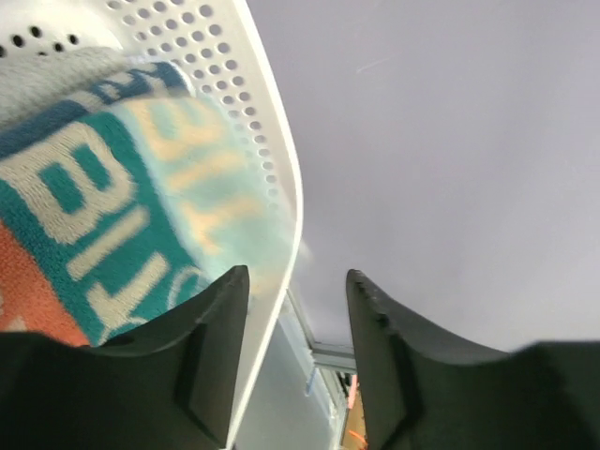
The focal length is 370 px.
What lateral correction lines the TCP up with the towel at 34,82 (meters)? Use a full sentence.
I need to move sideways to line up with the towel at 34,82, and the move is 0.110 meters left.

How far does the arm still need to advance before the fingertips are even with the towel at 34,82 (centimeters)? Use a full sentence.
The towel at 34,82 lies ahead of the gripper tips, along the gripper axis, by 6.2 centimeters.

